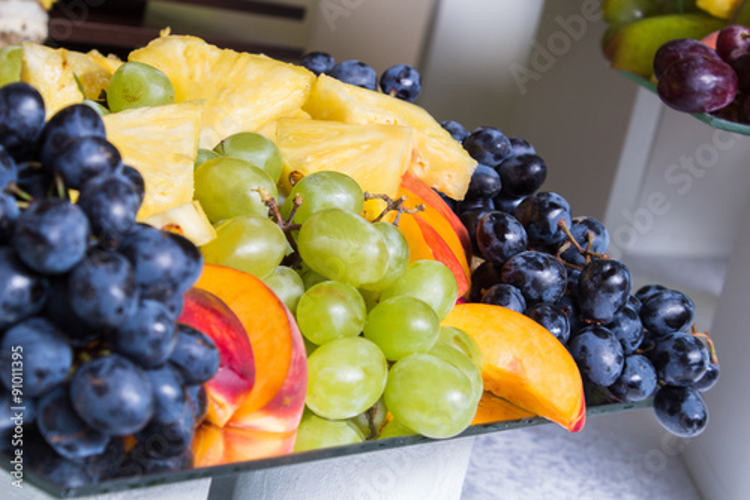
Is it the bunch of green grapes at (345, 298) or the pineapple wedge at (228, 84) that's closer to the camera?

the bunch of green grapes

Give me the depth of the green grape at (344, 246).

35.1 centimeters

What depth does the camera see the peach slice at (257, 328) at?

32.9 centimeters

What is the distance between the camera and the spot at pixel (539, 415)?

36.9 centimeters

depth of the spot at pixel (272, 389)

32.2 centimeters

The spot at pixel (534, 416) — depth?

36.7 centimeters

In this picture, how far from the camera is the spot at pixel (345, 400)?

33.5 centimeters

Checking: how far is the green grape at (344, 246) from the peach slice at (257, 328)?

4.0 centimeters

